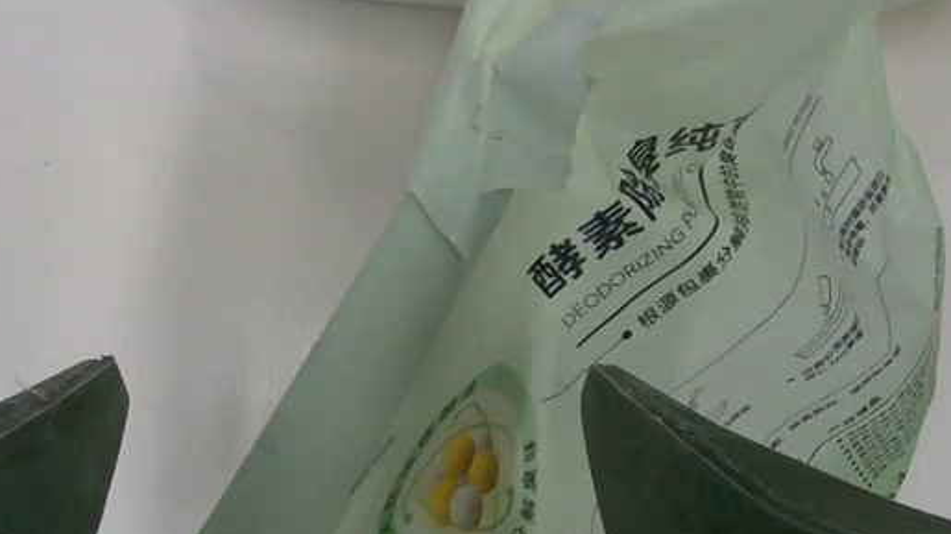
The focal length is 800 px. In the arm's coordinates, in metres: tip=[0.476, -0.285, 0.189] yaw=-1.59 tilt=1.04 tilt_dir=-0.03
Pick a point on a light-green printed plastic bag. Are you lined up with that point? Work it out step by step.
Light-green printed plastic bag: pixel (665, 220)
Going straight down, the gripper lands at: (354, 374)
Offset right in the image ~ 0.064 m
Offset up in the image ~ 0.032 m
Image right, in the arm's axes = (cos(yaw), sin(yaw)) = (cos(-1.59), sin(-1.59)) = (-0.019, -1.000)
Image up, in the arm's axes = (-sin(yaw), cos(yaw)) = (1.000, -0.019)
Move = offset right * image right + offset up * image up = 0.064 * (-0.019, -1.000) + 0.032 * (1.000, -0.019) = (0.031, -0.065) m
Target = tip + move = (0.476, -0.285) + (0.031, -0.065) = (0.507, -0.350) m
Distance to move = sqrt(0.031**2 + (-0.065)**2) = 0.072 m
Lined up (within 0.02 m)? 0.072 >= 0.02, so no
